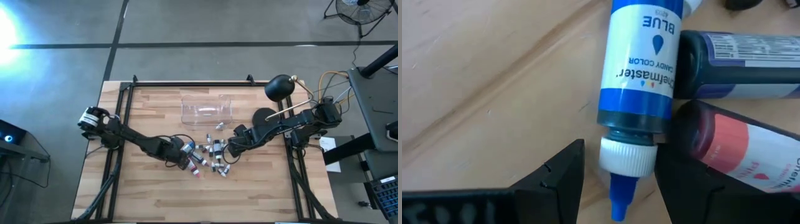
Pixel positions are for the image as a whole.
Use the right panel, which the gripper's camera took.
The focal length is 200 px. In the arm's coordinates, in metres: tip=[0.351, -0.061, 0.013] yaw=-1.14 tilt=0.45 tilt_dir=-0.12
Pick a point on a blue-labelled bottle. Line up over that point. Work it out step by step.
Blue-labelled bottle: at (641, 68)
Going straight down, the gripper lands at: (621, 149)
Gap right in the image ≈ 0.000 m
Gap up in the image ≈ 0.038 m
Image right, in the arm's axes = (cos(yaw), sin(yaw)) = (cos(-1.14), sin(-1.14)) = (0.418, -0.909)
Image up, in the arm's axes = (-sin(yaw), cos(yaw)) = (0.909, 0.418)
Move = gap right × image right + gap up × image up = 0.000 × (0.418, -0.909) + 0.038 × (0.909, 0.418) = (0.035, 0.016) m
Goal = tip + move = (0.351, -0.061) + (0.035, 0.016) = (0.386, -0.045) m
Length of the move = √(0.035² + 0.016²) = 0.038 m
Lined up already (within 0.02 m)? 0.038 ≥ 0.02, so no
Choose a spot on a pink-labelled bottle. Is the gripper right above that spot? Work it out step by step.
Pink-labelled bottle: at (738, 152)
Going straight down, the gripper lands at: (621, 149)
Gap right in the image ≈ 0.047 m
Gap up in the image ≈ 0.001 m
Image right, in the arm's axes = (cos(yaw), sin(yaw)) = (cos(-1.14), sin(-1.14)) = (0.418, -0.909)
Image up, in the arm's axes = (-sin(yaw), cos(yaw)) = (0.909, 0.418)
Move = gap right × image right + gap up × image up = 0.047 × (0.418, -0.909) + 0.001 × (0.909, 0.418) = (0.021, -0.042) m
Goal = tip + move = (0.351, -0.061) + (0.021, -0.042) = (0.372, -0.103) m
Length of the move = √(0.021² + (-0.042)²) = 0.047 m
Lined up (within 0.02 m)? 0.047 ≥ 0.02, so no
